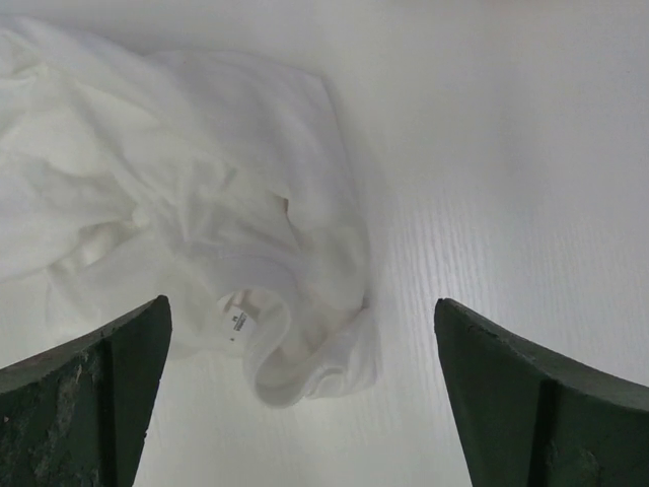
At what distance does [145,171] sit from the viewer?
0.832 ft

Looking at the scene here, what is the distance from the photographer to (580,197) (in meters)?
0.267

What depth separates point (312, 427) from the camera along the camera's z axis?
0.913 feet

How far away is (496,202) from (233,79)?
0.178 meters

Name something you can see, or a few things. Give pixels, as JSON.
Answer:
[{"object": "neck label", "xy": [237, 323]}]

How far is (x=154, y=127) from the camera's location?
0.250 m

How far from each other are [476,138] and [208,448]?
26.0 centimetres

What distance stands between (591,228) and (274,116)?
8.08 inches

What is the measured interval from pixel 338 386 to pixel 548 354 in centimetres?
19.4

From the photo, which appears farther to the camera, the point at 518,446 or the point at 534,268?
the point at 534,268

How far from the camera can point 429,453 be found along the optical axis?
0.276 m

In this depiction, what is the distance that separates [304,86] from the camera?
27.2 centimetres

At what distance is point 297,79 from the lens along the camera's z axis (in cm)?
27.2

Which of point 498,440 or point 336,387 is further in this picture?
point 336,387

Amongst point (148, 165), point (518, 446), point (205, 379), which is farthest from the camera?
point (205, 379)

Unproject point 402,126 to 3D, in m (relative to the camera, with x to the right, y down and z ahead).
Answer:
(0.047, -0.072, 0.270)

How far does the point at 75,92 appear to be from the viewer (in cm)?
24.5

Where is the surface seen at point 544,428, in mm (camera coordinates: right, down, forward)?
(41, 34, 81)
